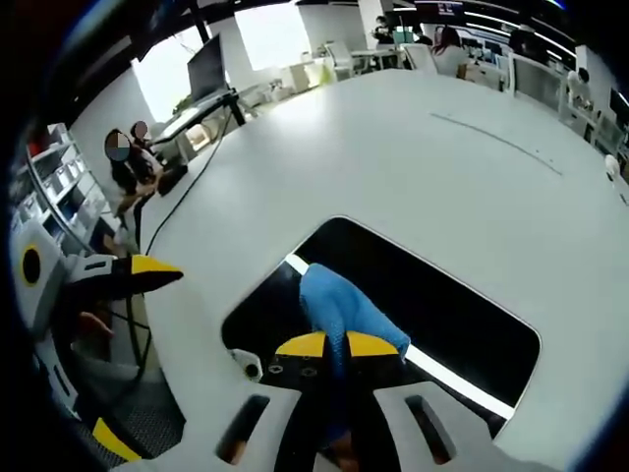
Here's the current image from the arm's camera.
[INFO] the spot at pixel [428, 222] observed depth (centimeters): 17.6
[INFO] the spot at pixel [342, 103] z distance from camera (centimeters): 42.0
[INFO] real distance the spot at pixel [259, 239] to the spot at pixel [256, 280] (centimeters): 4.8
[INFO] the spot at pixel [294, 343] depth (from camera) (centimeters): 9.3
[INFO] spatial distance the spot at pixel [294, 343] to the spot at pixel [428, 222] (centimeters): 15.3
[INFO] viewer distance to the spot at pixel [256, 280] (centimeters): 17.9
[INFO] the spot at pixel [259, 239] camera distance (centimeters): 20.9
[INFO] depth reading for the spot at pixel [497, 193] (centimeters): 17.6
